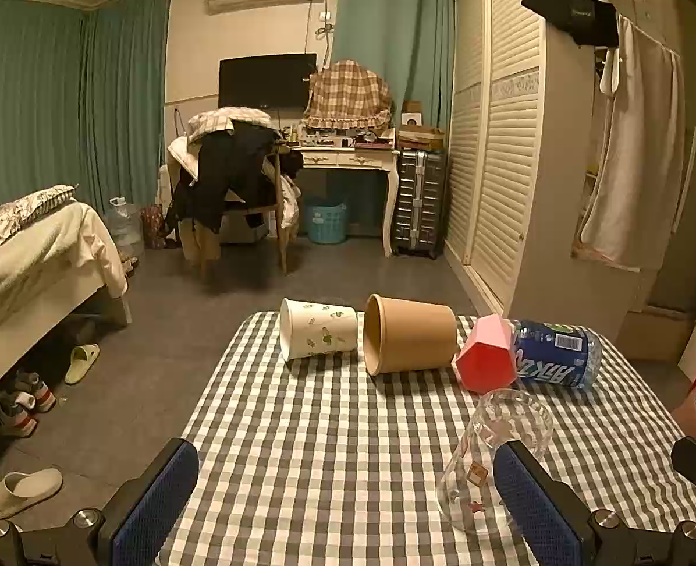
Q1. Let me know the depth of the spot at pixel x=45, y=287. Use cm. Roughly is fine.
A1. Maybe 93 cm.

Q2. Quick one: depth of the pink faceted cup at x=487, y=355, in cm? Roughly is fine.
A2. About 35 cm from the camera.

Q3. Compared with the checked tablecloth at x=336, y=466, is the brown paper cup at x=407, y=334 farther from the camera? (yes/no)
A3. yes

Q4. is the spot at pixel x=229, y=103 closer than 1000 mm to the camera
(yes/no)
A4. no

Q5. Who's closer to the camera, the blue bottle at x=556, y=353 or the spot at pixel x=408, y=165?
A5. Closer: the blue bottle at x=556, y=353

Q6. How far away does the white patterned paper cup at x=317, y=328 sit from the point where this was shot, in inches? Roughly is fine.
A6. Approximately 16 in.

